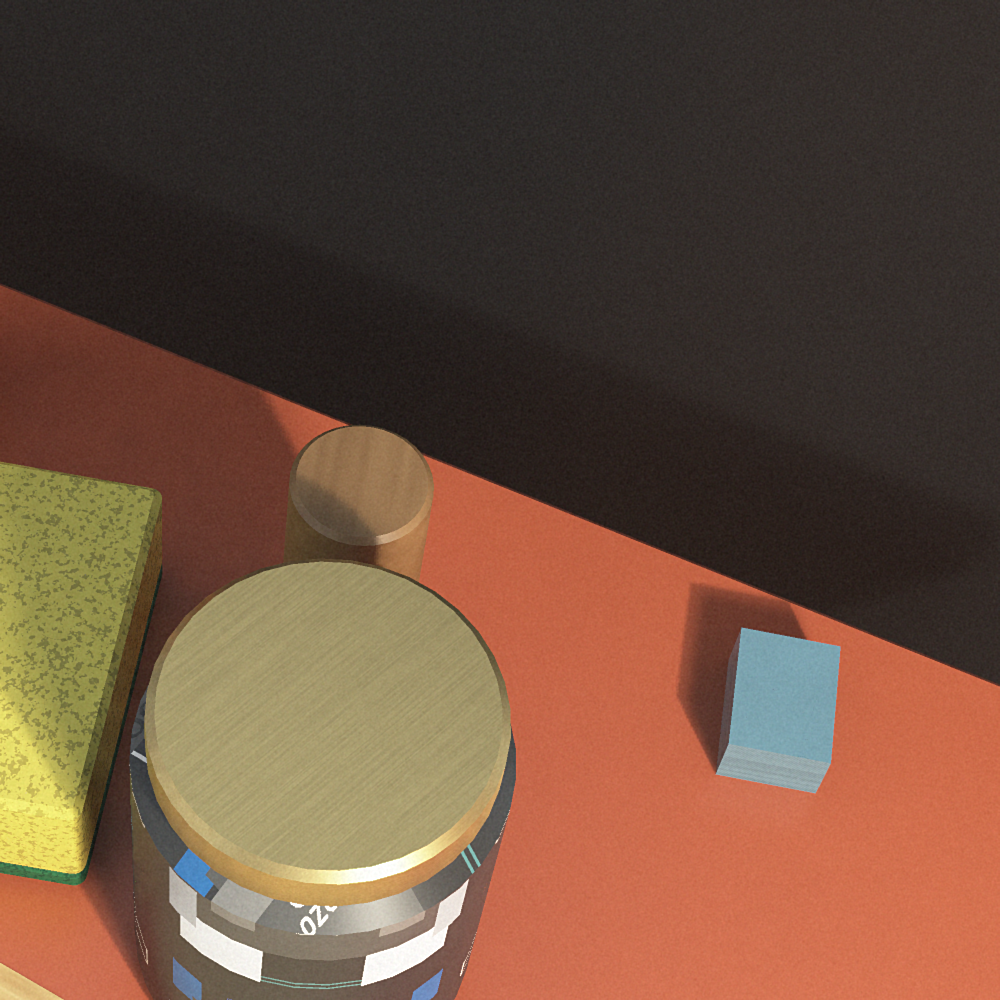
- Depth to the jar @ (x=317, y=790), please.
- Along the camera's viewing axis, the jar @ (x=317, y=790) is 48 centimeters out.
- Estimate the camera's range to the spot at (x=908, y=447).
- In camera coordinates, the spot at (x=908, y=447) has a depth of 88 centimeters.
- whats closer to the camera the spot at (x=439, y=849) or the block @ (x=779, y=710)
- When the spot at (x=439, y=849) and the block @ (x=779, y=710) are compared by distance to the camera, the closer is the spot at (x=439, y=849).
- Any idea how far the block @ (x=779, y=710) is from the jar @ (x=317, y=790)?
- A string stretched from the block @ (x=779, y=710) to the jar @ (x=317, y=790) would measure 18 centimeters.
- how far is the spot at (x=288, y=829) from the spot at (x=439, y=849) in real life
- Between the spot at (x=439, y=849) and the spot at (x=288, y=829), the distance is 3 centimeters.
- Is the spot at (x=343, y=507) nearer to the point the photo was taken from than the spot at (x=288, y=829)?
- no
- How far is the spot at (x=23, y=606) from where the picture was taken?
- From where the picture was taken, the spot at (x=23, y=606) is about 58 centimeters away.
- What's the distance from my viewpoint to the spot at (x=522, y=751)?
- The spot at (x=522, y=751) sits 62 centimeters from the camera.
